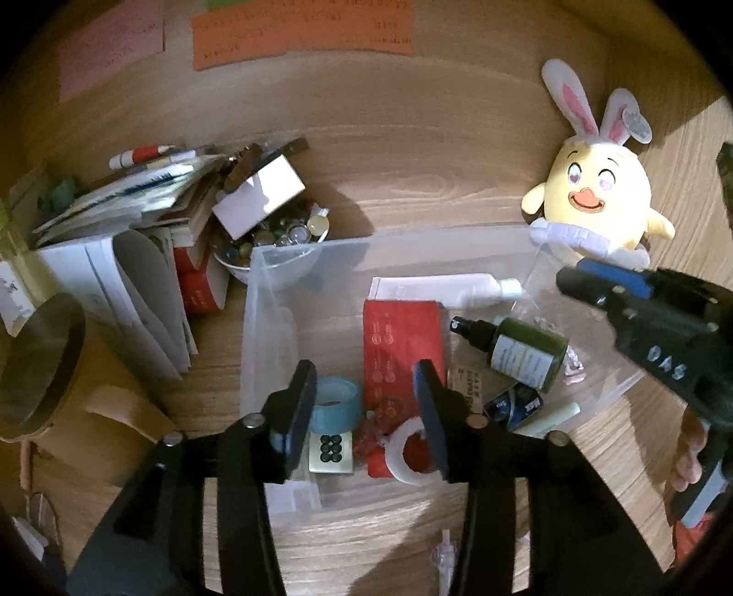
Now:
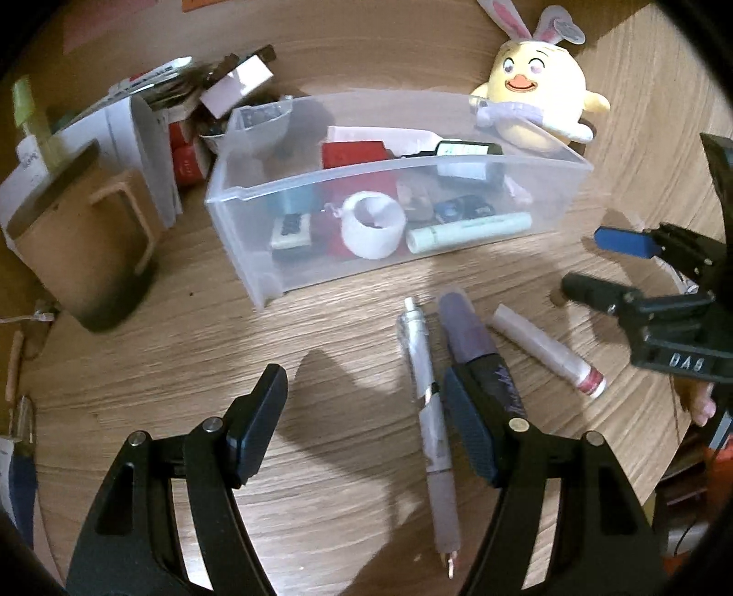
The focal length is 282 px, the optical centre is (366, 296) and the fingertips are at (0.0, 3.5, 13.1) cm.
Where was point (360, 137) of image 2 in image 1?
[409, 294]
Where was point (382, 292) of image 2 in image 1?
[420, 517]
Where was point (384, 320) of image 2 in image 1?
[419, 545]
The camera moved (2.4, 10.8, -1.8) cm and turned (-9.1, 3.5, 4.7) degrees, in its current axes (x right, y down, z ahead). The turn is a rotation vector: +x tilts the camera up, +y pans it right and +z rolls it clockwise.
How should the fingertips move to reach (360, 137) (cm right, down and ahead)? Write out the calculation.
In image 1: (409, 294)
Lens distortion: too large to triangulate
Depth ≈ 23.3 cm
Right of the camera ≈ -0.5 cm
Down from the camera ≈ -14.8 cm
From the fingertips = (right, down, depth) − fingertips = (-0.5, -14.8, 23.3) − (0.0, 3.5, 13.1) = (-0.5, -18.3, 10.2) cm
Would the fingertips close on that exact spot? no
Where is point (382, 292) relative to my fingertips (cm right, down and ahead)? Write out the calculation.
In image 1: (420, 517)
Lens distortion: too large to triangulate
Depth ≈ 16.7 cm
Right of the camera = (x − centre x) × depth ÷ focal length = (382 − 366) × 16.7 ÷ 282 = 0.9 cm
Down from the camera = (y − centre y) × depth ÷ focal length = (292 − 296) × 16.7 ÷ 282 = -0.2 cm
From the fingertips = (right, down, depth) − fingertips = (0.9, -0.2, 16.7) − (0.0, 3.5, 13.1) = (0.9, -3.7, 3.6) cm
Would the fingertips close on that exact spot? no
